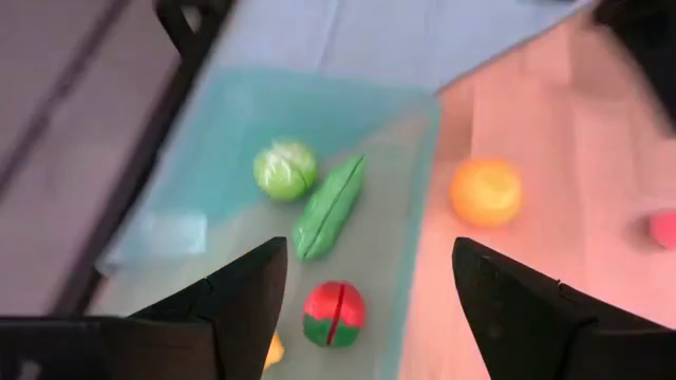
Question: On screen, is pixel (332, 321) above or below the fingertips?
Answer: Pixel (332, 321) appears below the fingertips in the photo.

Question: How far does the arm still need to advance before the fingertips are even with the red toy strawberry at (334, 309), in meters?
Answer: The fingertips would draw even with the red toy strawberry at (334, 309) after a forward move of 0.089 m.

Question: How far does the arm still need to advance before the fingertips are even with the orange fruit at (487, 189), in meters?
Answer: The fingertips would draw even with the orange fruit at (487, 189) after a forward move of 0.142 m.

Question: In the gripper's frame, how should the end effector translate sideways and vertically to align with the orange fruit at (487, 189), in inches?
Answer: The sideways and vertical offset from the gripper's axis to the orange fruit at (487, 189) is 3.8 in right and 1.1 in down.

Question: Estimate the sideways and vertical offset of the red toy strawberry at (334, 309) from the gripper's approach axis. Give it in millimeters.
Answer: The sideways and vertical offset from the gripper's axis to the red toy strawberry at (334, 309) is 15 mm left and 94 mm down.

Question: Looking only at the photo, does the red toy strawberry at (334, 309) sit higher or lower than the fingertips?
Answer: The red toy strawberry at (334, 309) is lower in the photo.

